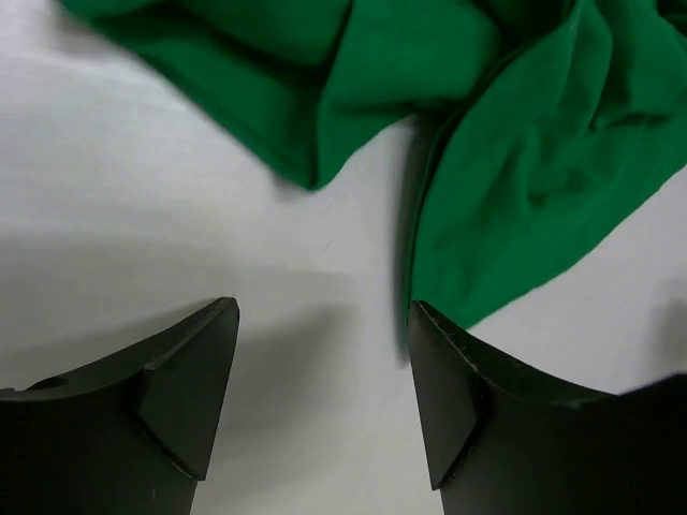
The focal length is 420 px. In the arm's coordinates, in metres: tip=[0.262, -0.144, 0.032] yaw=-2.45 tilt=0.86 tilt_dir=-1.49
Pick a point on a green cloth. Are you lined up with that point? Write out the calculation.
Green cloth: pixel (554, 99)
Where the gripper would land, going straight down: (293, 295)
Gap right in the picture: about 0.121 m
Gap up in the picture: about 0.079 m
Picture right, in the arm's axes = (cos(yaw), sin(yaw)) = (cos(-2.45), sin(-2.45)) = (-0.770, -0.638)
Picture up, in the arm's axes = (-sin(yaw), cos(yaw)) = (0.638, -0.770)
Move = gap right * picture right + gap up * picture up = 0.121 * (-0.770, -0.638) + 0.079 * (0.638, -0.770) = (-0.043, -0.138) m
New position = tip + move = (0.262, -0.144) + (-0.043, -0.138) = (0.219, -0.282) m
Distance to move = sqrt((-0.043)^2 + (-0.138)^2) = 0.145 m
Lined up (within 0.02 m)? 0.145 >= 0.02, so no
